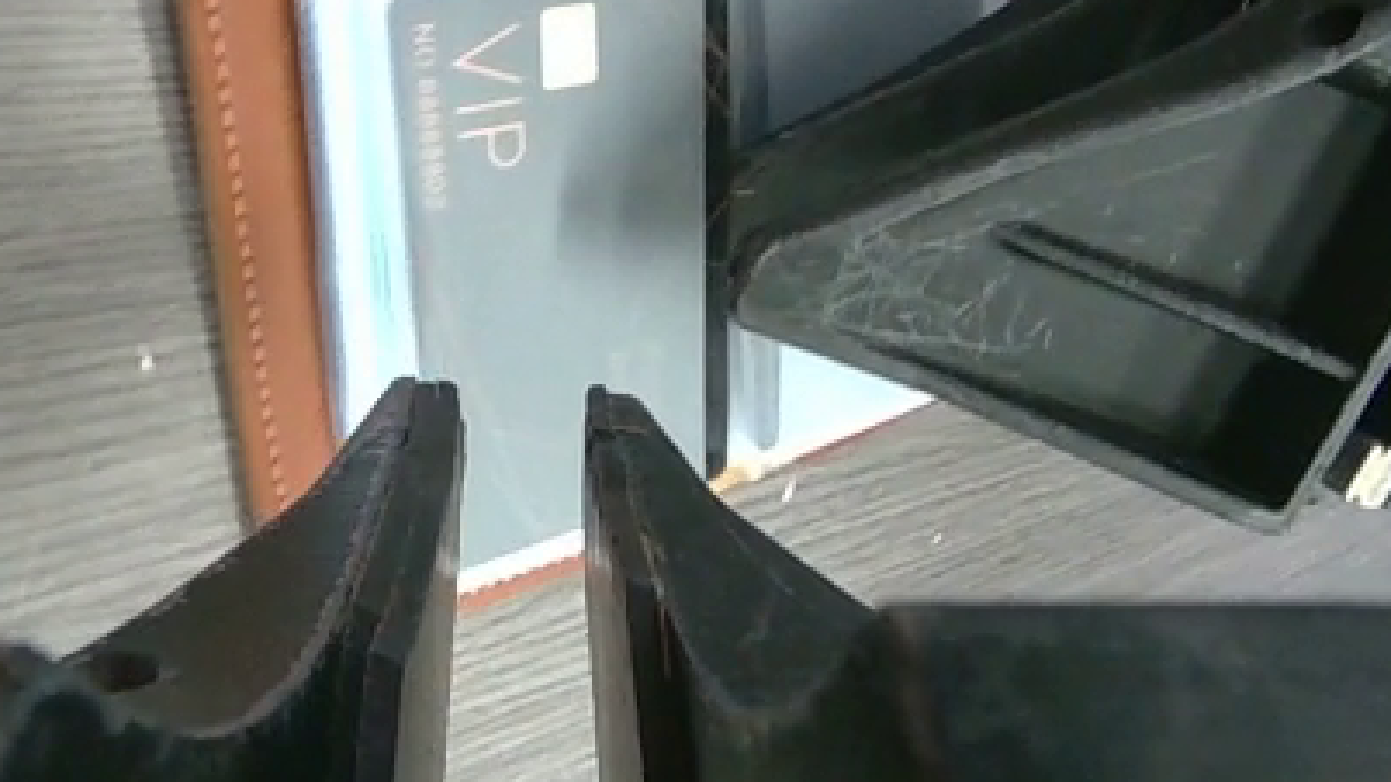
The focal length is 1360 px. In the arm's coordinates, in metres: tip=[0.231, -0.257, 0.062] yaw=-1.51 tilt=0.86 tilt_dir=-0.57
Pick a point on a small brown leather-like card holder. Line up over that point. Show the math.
Small brown leather-like card holder: pixel (240, 247)
Where the gripper would land: (351, 337)
Offset right in the picture ≈ -0.013 m
Offset up in the picture ≈ 0.013 m
Picture right, in the arm's axes = (cos(yaw), sin(yaw)) = (cos(-1.51), sin(-1.51)) = (0.061, -0.998)
Picture up, in the arm's axes = (-sin(yaw), cos(yaw)) = (0.998, 0.061)
Move = offset right * picture right + offset up * picture up = -0.013 * (0.061, -0.998) + 0.013 * (0.998, 0.061) = (0.012, 0.014) m
Goal = tip + move = (0.231, -0.257) + (0.012, 0.014) = (0.243, -0.243) m
Length of the move = sqrt(0.012^2 + 0.014^2) = 0.018 m
Already lined up (within 0.02 m)? 0.018 < 0.02, so yes
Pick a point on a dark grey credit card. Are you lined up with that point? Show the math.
Dark grey credit card: pixel (551, 195)
Where the gripper would land: (351, 337)
Offset right in the picture ≈ 0.031 m
Offset up in the picture ≈ 0.016 m
Picture right, in the arm's axes = (cos(yaw), sin(yaw)) = (cos(-1.51), sin(-1.51)) = (0.061, -0.998)
Picture up, in the arm's axes = (-sin(yaw), cos(yaw)) = (0.998, 0.061)
Move = offset right * picture right + offset up * picture up = 0.031 * (0.061, -0.998) + 0.016 * (0.998, 0.061) = (0.018, -0.030) m
Goal = tip + move = (0.231, -0.257) + (0.018, -0.030) = (0.249, -0.287) m
Length of the move = sqrt(0.018^2 + (-0.030)^2) = 0.035 m
Lined up (within 0.02 m)? 0.035 >= 0.02, so no
